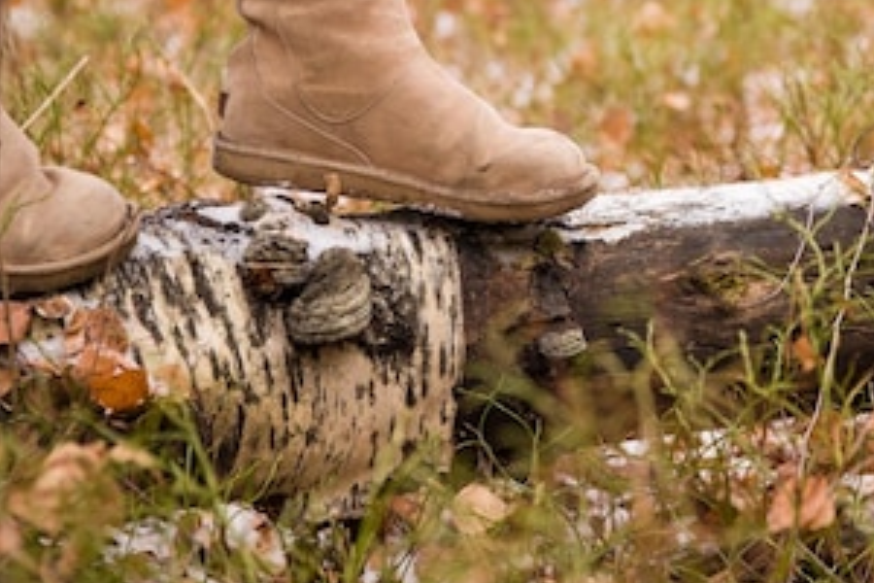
[request] How long is it, the boot sole at column 391, row 188? Give it in meters.
[reply] 0.27 m
[request] what depth is the boot sole at column 391, row 188 at
Give it in meters.
[reply] 1.41 m
